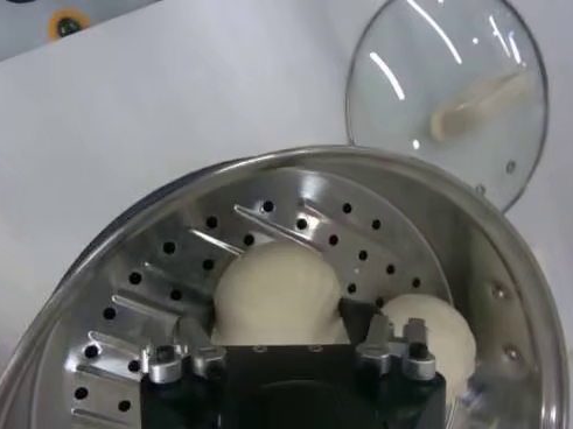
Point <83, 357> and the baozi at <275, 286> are 0.11 m apart.
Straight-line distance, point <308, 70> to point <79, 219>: 0.26 m.
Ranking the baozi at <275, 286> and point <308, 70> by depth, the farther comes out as point <308, 70>.
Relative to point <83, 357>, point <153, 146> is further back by 0.15 m.
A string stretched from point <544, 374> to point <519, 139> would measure 0.36 m.
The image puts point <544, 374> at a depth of 0.23 m.
